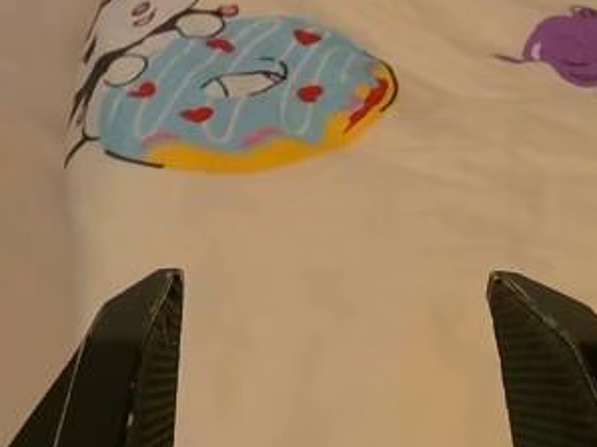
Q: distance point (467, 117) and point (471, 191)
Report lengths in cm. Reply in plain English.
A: Point (471, 191) lies at a distance from point (467, 117) of about 6cm.
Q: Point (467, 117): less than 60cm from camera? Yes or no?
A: yes
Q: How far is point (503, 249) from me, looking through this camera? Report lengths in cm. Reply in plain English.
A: Point (503, 249) is at a depth of 29cm.
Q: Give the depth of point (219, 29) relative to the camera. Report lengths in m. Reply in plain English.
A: Point (219, 29) lies at roughly 0.40m from the camera.
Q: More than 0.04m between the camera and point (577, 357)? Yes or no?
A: yes
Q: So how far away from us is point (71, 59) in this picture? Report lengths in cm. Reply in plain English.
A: The estimated depth of point (71, 59) from the camera is 47cm.
